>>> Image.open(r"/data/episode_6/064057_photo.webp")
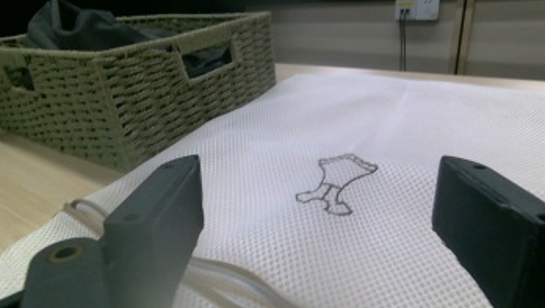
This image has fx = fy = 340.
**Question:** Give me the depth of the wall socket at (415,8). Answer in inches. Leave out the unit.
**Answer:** 56.2

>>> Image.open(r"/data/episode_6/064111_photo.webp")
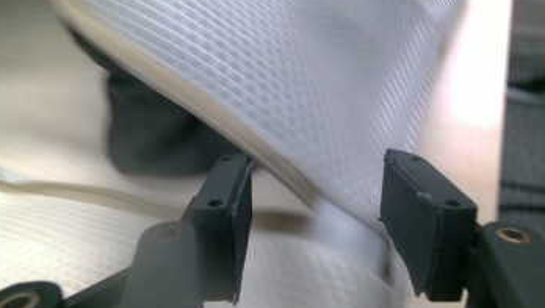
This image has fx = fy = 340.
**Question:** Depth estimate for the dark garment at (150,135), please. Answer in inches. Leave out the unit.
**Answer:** 7.3

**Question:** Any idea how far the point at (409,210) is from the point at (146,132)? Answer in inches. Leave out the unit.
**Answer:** 5.8

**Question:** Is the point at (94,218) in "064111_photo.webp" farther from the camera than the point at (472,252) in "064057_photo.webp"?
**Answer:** yes

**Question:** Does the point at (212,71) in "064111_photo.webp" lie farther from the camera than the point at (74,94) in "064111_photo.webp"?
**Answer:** no

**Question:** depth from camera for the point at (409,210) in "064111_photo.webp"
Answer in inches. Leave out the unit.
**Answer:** 3.3

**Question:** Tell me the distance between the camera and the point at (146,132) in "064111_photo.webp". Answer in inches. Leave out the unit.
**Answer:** 7.3

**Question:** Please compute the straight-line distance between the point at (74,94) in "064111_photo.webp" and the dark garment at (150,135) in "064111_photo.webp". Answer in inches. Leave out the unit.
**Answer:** 3.7

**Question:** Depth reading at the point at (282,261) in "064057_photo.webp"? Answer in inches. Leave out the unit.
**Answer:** 8.2

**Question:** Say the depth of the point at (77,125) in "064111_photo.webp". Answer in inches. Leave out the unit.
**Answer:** 8.7

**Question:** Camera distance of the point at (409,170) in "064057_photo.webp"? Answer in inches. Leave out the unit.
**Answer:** 10.8

